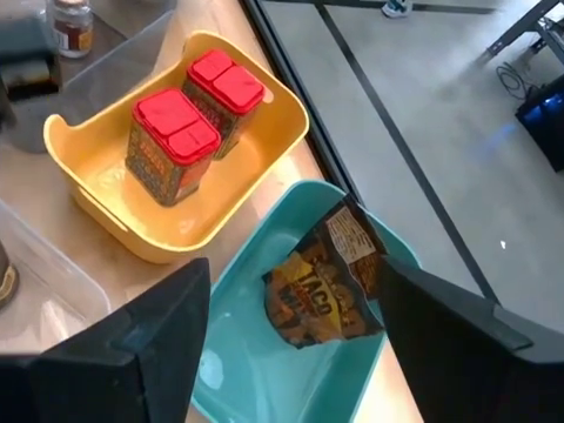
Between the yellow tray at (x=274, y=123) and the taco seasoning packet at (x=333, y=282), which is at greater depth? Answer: The yellow tray.
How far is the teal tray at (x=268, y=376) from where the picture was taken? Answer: 0.320 meters.
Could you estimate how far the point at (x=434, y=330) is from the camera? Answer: 0.080 meters.
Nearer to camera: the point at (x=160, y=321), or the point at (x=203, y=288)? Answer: The point at (x=160, y=321).
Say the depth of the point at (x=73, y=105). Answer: 0.304 meters.
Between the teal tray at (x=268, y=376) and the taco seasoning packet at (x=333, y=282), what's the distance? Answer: 0.115 meters.
